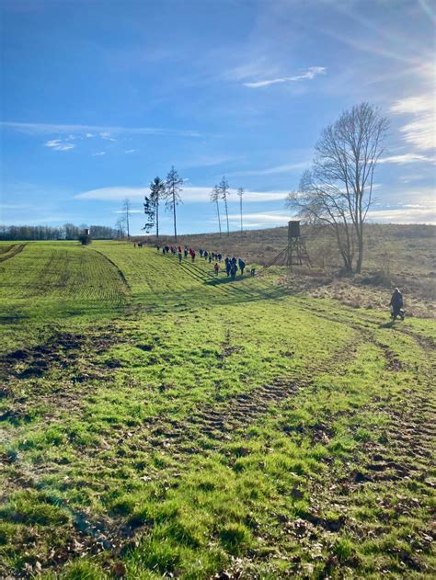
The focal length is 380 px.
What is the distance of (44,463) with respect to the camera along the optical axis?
7.11 meters

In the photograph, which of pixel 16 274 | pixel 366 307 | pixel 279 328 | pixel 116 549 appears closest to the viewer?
pixel 116 549

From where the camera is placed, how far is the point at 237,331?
65.4ft

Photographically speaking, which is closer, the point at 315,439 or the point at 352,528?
the point at 352,528

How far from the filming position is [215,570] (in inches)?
189

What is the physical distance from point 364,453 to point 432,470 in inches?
51.3

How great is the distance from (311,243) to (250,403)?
6092cm

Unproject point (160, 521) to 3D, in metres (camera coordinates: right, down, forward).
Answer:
(-0.86, 3.48, 5.64)

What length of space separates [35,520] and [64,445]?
2.42 metres

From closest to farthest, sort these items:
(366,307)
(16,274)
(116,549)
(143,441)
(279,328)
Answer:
1. (116,549)
2. (143,441)
3. (279,328)
4. (366,307)
5. (16,274)

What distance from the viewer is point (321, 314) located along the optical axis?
26344 mm

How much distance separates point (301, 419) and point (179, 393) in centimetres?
360

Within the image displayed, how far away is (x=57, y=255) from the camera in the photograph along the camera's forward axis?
187ft

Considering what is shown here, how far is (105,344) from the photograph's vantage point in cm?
1598

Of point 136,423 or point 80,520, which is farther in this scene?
point 136,423

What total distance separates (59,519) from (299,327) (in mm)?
17586

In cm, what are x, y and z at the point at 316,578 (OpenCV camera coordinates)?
(126, 368, 479)

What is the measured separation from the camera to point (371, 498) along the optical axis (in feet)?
21.4

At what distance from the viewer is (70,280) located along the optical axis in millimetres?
36281

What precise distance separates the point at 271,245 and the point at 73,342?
64.8m

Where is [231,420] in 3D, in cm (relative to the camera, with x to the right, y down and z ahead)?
(34, 337, 970)

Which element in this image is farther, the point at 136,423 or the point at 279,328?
the point at 279,328

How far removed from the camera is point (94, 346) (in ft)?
51.3
